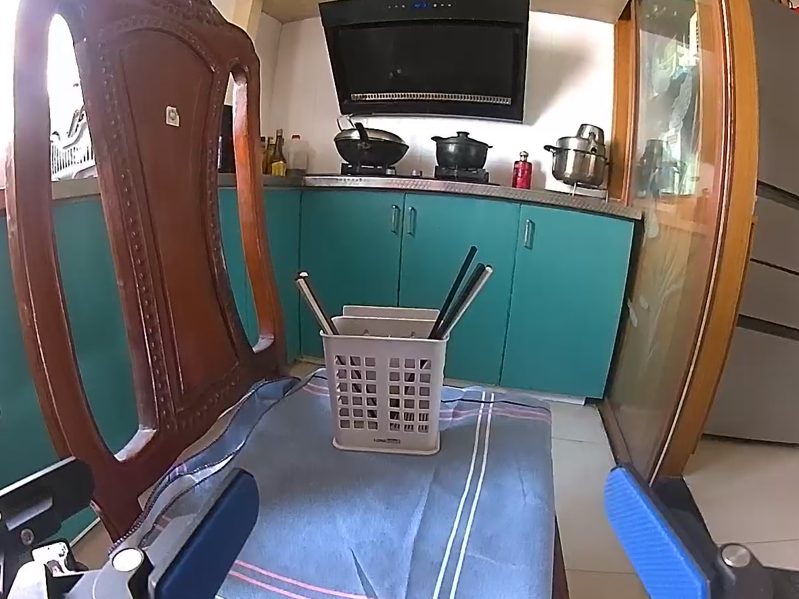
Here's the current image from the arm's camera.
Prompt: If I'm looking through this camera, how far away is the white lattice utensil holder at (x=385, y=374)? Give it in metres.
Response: roughly 0.471m

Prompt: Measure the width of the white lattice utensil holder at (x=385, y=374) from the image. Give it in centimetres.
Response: roughly 13.3cm

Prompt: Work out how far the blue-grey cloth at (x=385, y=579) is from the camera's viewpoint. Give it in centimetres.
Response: roughly 32.0cm

